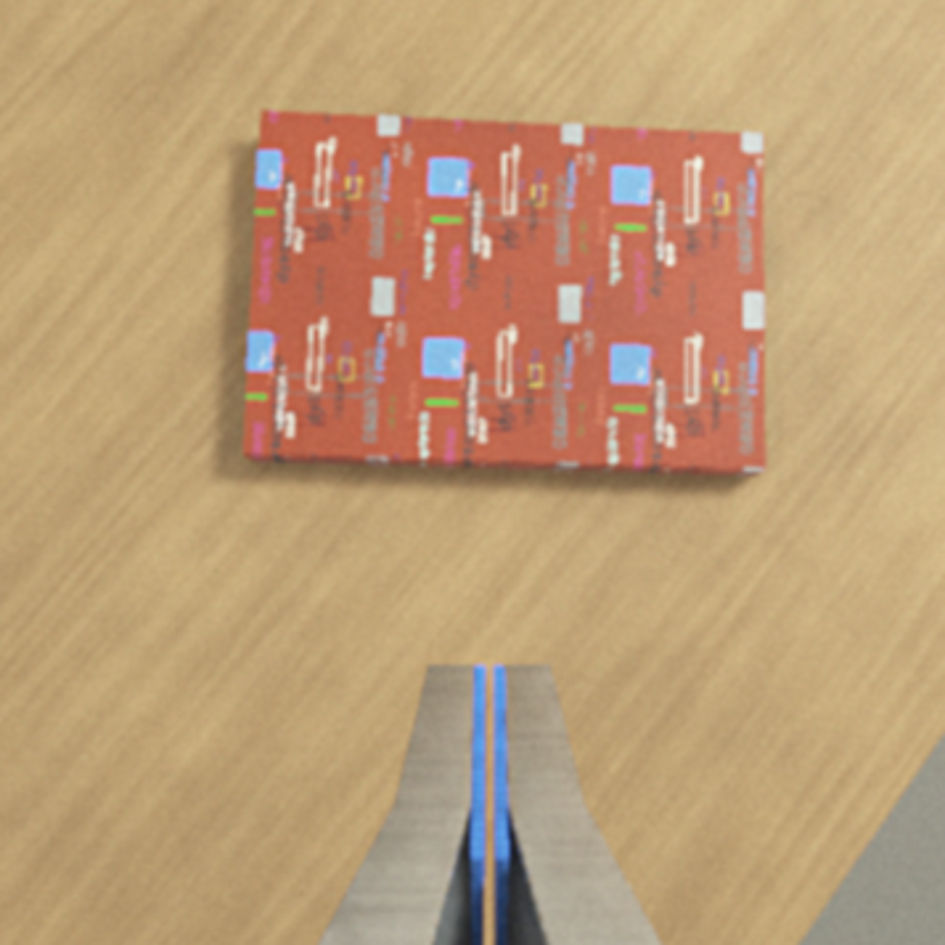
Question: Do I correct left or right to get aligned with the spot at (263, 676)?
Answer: left

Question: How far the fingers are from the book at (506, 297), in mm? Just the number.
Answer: 289

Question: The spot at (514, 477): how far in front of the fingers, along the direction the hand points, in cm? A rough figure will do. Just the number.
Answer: 27

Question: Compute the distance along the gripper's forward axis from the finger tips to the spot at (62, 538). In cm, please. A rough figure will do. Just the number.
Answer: 25

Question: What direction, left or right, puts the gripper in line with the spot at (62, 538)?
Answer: left

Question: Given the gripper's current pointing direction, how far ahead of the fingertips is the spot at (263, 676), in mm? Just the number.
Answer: 228

